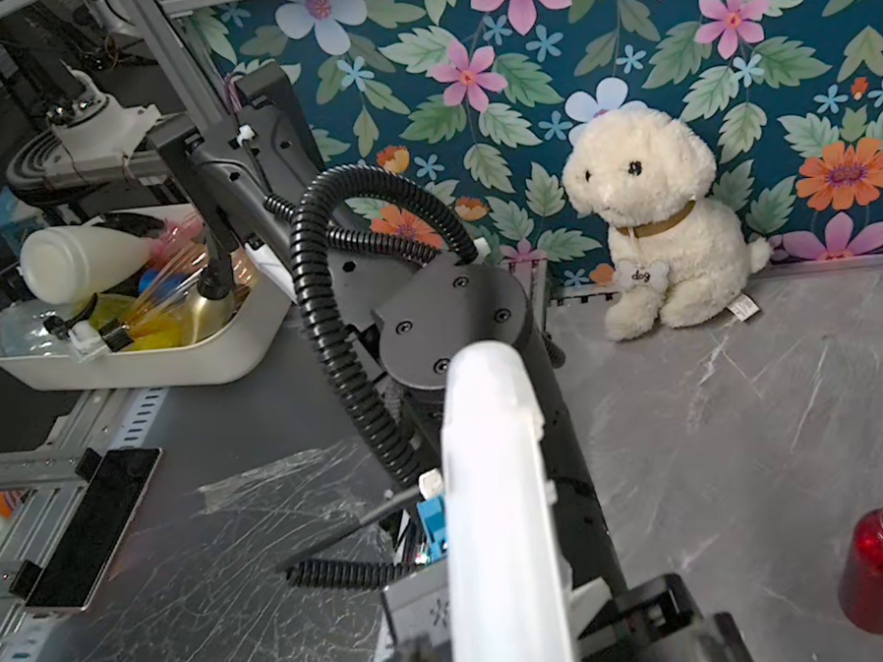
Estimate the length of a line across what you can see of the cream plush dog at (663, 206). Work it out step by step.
Real size ≈ 22.3 cm
Edges: (633, 104), (698, 323)
Size in the image = sqrt((698 - 633)^2 + (323 - 104)^2) = 228 px
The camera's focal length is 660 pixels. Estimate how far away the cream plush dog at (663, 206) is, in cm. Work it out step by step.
Distance = focal length * real size / size in the image = 660 * 22.3 / 228 = 64.6 cm
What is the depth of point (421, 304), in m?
0.258
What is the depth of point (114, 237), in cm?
84.2
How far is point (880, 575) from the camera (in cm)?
44.7
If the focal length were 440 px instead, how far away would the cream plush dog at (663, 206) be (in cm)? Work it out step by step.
Distance = focal length * real size / size in the image = 440 * 22.3 / 228 = 43.0 cm
